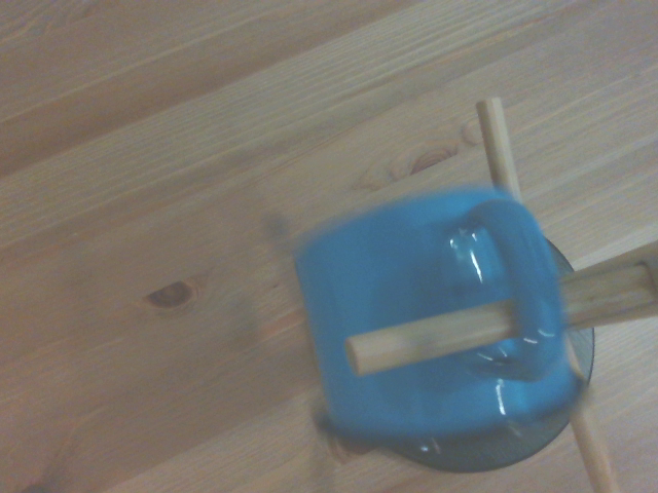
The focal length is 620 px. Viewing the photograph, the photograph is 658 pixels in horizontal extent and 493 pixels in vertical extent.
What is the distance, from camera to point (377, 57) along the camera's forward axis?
411 mm

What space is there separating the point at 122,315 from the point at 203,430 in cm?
8.3

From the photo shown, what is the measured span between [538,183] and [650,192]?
0.072 m

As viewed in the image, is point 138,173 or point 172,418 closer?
point 172,418

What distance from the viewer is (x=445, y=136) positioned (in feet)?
1.318

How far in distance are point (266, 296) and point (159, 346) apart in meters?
0.069

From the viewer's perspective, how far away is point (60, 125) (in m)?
0.391

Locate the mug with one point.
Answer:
(391, 276)

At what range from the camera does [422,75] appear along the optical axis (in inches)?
16.13

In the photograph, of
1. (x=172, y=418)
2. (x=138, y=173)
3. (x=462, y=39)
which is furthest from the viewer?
(x=462, y=39)

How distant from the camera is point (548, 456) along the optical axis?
36.4cm

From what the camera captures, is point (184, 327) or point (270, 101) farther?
point (270, 101)

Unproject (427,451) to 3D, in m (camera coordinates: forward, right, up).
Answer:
(0.354, 0.057, -0.112)

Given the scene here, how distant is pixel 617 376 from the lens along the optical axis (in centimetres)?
37.5

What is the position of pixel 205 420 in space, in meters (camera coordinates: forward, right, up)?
(0.360, -0.070, -0.096)

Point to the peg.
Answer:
[412, 343]

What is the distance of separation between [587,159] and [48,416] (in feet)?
1.190

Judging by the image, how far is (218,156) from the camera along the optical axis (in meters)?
0.392

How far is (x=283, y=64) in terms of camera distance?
407mm
